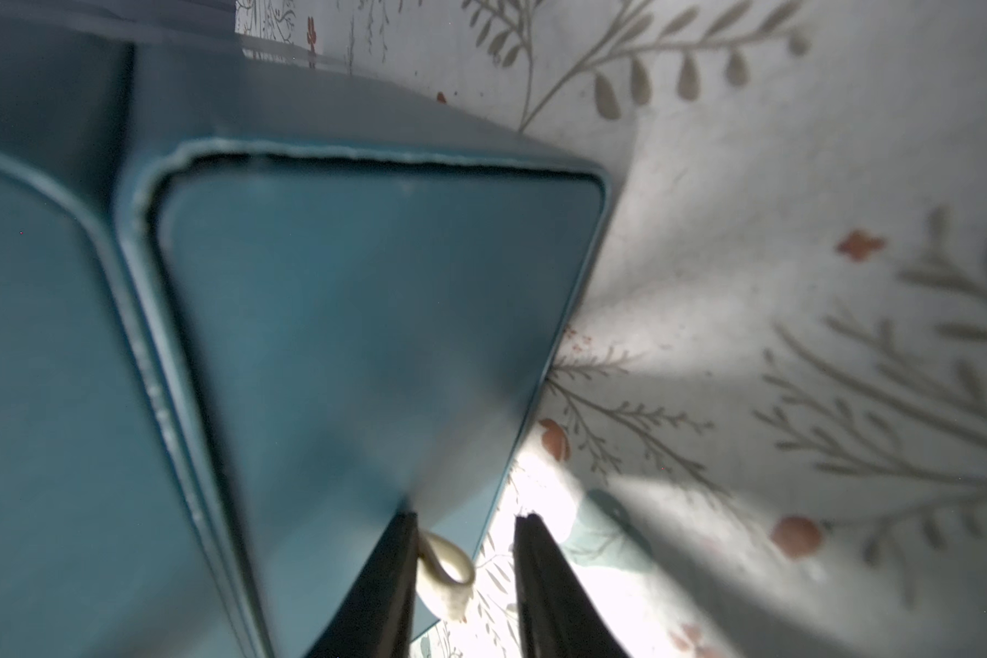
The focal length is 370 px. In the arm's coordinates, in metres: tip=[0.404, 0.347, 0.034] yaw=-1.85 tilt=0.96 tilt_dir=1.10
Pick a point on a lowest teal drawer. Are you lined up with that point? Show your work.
Lowest teal drawer: pixel (368, 318)
Where the gripper would land, going straight down: (546, 487)
Error right in the image: about 0.011 m, after correcting for the viewing angle (in raw pixels, the point is left of the landing spot)
Error up in the image: about 0.061 m
Image right, in the arm's axes = (cos(yaw), sin(yaw)) = (cos(-1.85), sin(-1.85)) = (-0.276, -0.961)
Image up, in the arm's axes = (-sin(yaw), cos(yaw)) = (0.961, -0.276)
Move = error right * image right + error up * image up = 0.011 * (-0.276, -0.961) + 0.061 * (0.961, -0.276) = (0.056, -0.027) m
Target = tip + move = (0.404, 0.347) + (0.056, -0.027) = (0.460, 0.320) m
Distance to move = sqrt(0.056^2 + (-0.027)^2) = 0.062 m
Lined up (within 0.02 m)? 0.062 >= 0.02, so no
